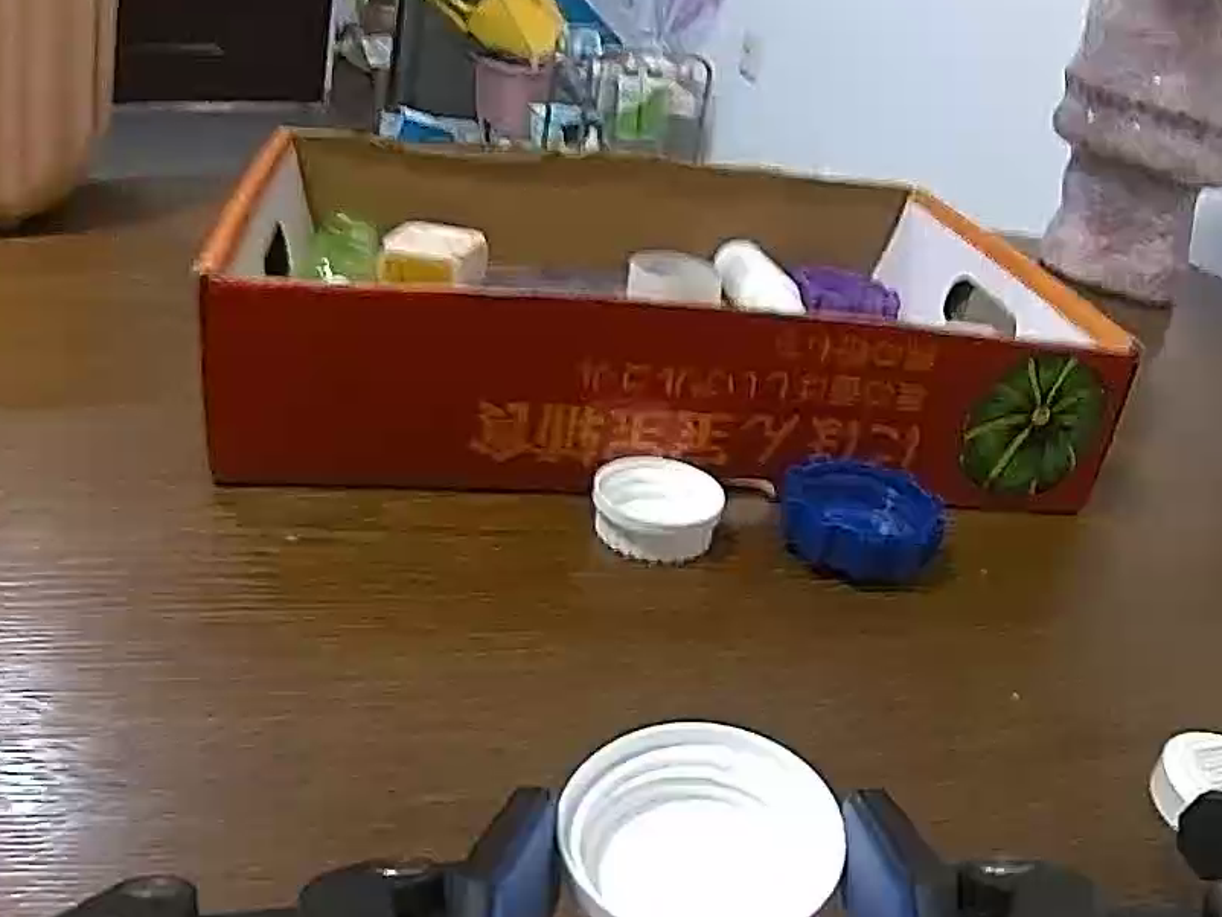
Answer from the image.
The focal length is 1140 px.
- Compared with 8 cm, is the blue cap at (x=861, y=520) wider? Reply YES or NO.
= NO
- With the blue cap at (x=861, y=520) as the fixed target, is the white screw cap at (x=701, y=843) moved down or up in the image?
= up
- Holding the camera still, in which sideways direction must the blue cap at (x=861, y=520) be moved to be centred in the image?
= left
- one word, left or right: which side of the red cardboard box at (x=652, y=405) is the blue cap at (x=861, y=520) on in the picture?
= right
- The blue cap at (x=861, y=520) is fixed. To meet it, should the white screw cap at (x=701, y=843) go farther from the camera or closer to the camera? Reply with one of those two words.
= farther
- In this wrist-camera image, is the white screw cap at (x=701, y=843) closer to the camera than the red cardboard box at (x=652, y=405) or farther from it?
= closer
